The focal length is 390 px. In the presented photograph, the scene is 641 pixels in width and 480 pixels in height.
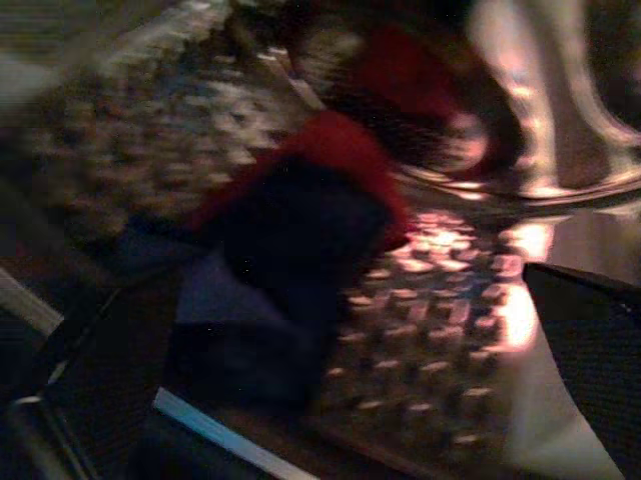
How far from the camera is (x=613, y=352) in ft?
0.23

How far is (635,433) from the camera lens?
69mm

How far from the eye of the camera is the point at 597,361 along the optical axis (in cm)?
7.5

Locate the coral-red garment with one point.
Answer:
[345, 150]

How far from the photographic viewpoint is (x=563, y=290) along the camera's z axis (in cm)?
8.4

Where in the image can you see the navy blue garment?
[270, 270]
